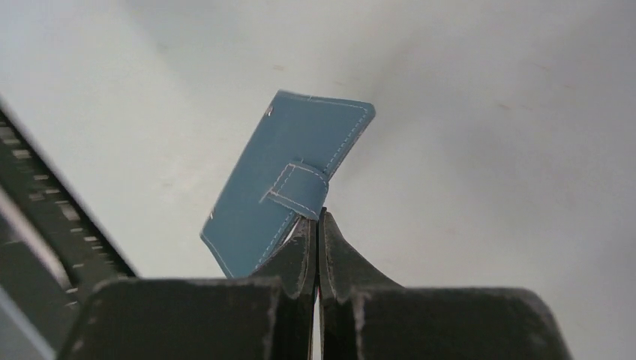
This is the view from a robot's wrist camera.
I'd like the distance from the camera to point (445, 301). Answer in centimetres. 3.2 centimetres
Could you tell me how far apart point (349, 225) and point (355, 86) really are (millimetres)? 134 millimetres
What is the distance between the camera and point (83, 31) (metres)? 0.312 metres
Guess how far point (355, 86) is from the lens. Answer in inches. 12.0 inches
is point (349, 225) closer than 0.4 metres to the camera yes
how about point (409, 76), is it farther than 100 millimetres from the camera yes
